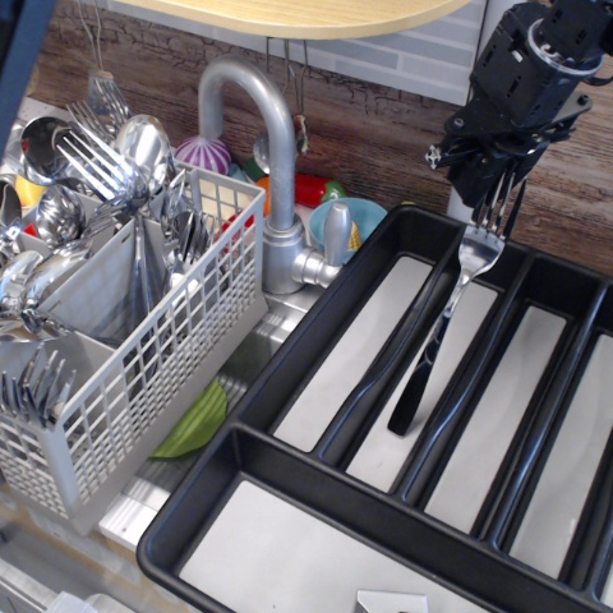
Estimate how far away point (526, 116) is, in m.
0.407
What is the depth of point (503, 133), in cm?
41.4
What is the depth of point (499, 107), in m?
0.420
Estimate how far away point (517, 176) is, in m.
0.457
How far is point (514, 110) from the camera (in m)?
0.412
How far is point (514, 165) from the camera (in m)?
0.452
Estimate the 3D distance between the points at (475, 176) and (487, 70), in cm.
5.7
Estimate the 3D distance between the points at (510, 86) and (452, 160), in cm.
4.8
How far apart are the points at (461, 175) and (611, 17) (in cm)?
12.9
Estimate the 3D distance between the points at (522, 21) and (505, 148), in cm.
6.7
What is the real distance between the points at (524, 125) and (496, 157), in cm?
2.2
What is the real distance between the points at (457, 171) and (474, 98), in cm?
5.5
